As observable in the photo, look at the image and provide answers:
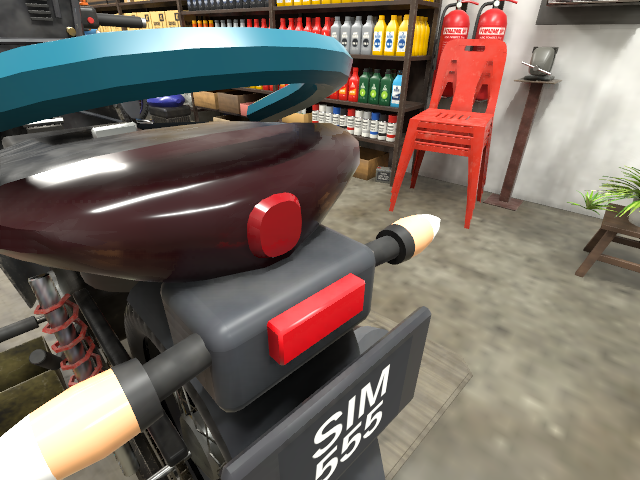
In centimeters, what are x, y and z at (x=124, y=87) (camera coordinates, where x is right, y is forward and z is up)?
(-9.2, 16.7, 7.2)

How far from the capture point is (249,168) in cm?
23.6

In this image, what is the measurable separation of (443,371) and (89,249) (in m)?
1.141

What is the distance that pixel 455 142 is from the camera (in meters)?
1.877

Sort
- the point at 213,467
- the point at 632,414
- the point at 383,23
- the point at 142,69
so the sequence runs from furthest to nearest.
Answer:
the point at 383,23, the point at 632,414, the point at 213,467, the point at 142,69

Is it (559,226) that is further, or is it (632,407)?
(559,226)

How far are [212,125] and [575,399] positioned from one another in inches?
49.32

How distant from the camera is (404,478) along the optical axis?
85.5cm

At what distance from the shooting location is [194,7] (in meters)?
3.207

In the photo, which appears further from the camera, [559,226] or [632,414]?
[559,226]

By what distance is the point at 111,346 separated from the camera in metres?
0.662

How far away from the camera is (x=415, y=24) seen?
2168mm

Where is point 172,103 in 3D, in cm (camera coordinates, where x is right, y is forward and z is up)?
(-145.7, 351.2, 134.9)

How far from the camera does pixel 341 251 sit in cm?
27.7

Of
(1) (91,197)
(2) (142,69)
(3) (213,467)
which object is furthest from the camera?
(3) (213,467)

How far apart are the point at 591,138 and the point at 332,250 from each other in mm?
2383

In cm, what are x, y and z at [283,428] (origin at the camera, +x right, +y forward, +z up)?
(-2.1, 20.3, -10.8)

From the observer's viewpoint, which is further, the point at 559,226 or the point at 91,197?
the point at 559,226

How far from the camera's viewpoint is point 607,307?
141.8 centimetres

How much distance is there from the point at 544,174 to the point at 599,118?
0.396 metres

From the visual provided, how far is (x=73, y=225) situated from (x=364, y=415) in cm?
23.2

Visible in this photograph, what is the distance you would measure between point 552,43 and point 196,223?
2.468 meters

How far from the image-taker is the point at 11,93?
158 mm
